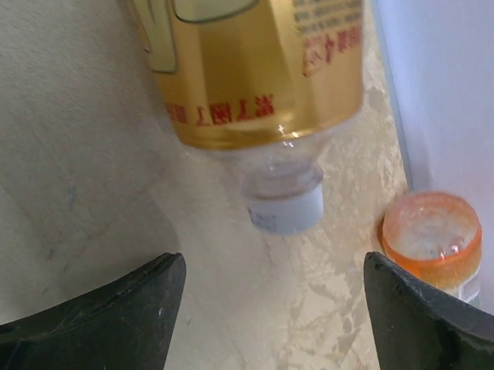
Prompt: What is the fingertip distance to the bottle at 255,50? Reply in plain English.
Response: 8.5 centimeters in a straight line.

Prompt: Determine the left-right offset of the white cap from the fingertips. Reply in plain English.
Response: Looks like 0.5 centimeters right.

